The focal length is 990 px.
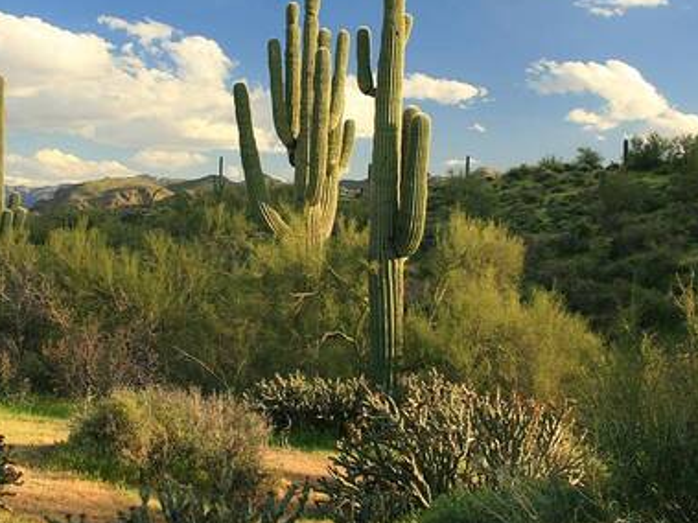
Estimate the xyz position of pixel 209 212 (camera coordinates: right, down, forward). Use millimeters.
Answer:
(-4686, -1636, 32927)

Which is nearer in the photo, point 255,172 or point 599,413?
point 599,413

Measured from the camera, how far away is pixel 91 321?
21.1m

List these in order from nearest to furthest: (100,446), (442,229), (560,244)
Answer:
(100,446) → (442,229) → (560,244)

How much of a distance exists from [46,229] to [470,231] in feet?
65.4

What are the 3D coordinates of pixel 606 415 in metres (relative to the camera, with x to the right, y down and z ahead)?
(1.64, 0.98, 6.36)

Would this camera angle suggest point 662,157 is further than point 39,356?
Yes

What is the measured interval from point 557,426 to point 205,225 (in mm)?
24254

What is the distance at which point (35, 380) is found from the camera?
66.3 feet

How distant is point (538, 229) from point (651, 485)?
29341 mm

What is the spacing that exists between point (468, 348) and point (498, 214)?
690 inches

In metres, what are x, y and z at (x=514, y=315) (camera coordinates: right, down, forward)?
(2.88, 0.94, 17.31)

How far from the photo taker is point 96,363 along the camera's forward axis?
1895cm

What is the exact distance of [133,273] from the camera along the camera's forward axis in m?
22.1

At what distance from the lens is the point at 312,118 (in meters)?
20.2

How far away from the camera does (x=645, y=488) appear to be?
17.9 feet

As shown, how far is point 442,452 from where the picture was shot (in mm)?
9240

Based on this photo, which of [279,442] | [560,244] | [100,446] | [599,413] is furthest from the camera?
[560,244]

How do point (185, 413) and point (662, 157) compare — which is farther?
point (662, 157)

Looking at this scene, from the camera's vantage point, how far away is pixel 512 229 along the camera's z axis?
32962 mm

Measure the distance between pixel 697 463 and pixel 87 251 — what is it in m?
19.8

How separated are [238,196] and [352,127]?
1861cm

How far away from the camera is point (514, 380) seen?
16.8 meters
